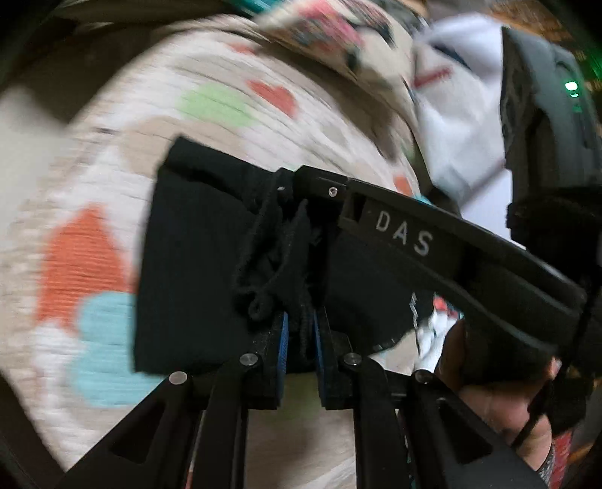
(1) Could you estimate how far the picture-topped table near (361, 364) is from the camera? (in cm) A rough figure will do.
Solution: No picture-topped table in this image
(2) The quilt near (113, 211) is how far from the camera? (in cm) A rough figure will do.
Solution: About 13 cm
(3) Locate the black pants with one point.
Solution: (196, 263)
(4) how far point (212, 293) from point (345, 98)
(in cm) A rough figure will do.
Solution: About 45 cm
